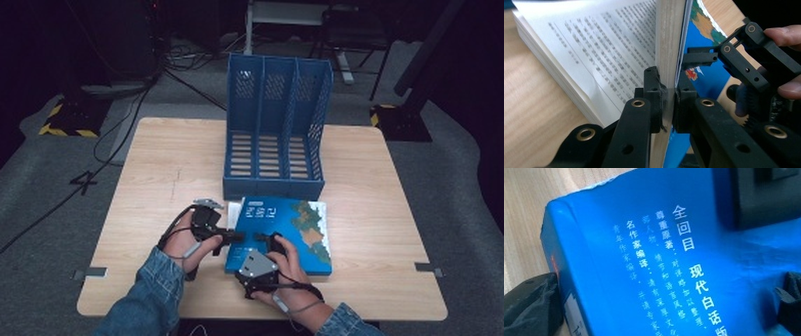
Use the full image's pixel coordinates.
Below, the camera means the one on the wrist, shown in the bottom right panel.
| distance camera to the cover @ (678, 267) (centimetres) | 8.5 |
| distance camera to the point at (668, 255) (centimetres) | 8.5 |
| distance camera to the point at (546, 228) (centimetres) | 8.0 |
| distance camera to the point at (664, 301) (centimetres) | 8.3 |
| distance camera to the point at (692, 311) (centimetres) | 8.4 |
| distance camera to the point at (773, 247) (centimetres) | 9.1 |
